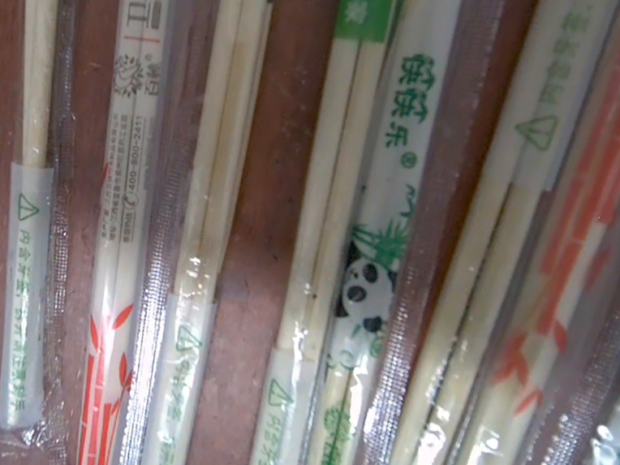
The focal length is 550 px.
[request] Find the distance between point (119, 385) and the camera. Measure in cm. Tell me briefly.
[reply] In camera coordinates, point (119, 385) has a depth of 14.6cm.
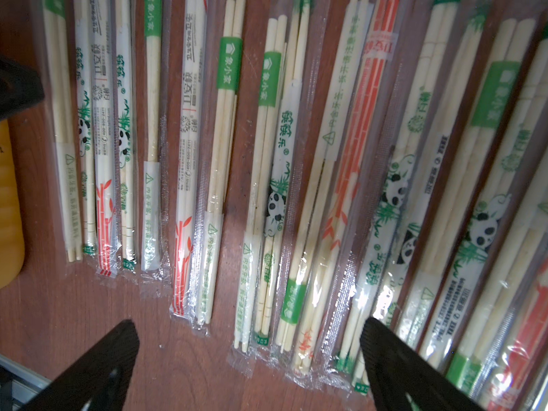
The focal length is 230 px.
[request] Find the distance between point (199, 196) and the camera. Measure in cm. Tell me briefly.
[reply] In camera coordinates, point (199, 196) has a depth of 15.0cm.
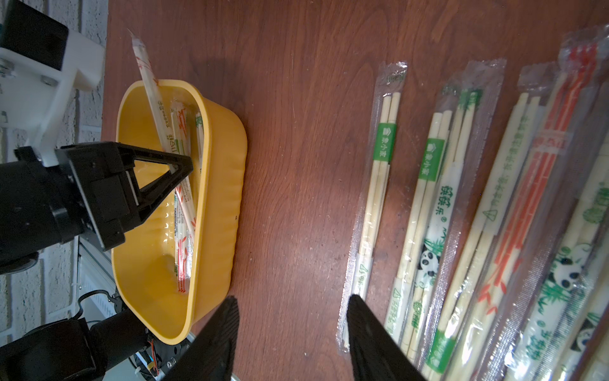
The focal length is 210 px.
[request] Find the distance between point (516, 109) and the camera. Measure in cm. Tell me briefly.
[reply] In camera coordinates, point (516, 109) has a depth of 12.7cm.
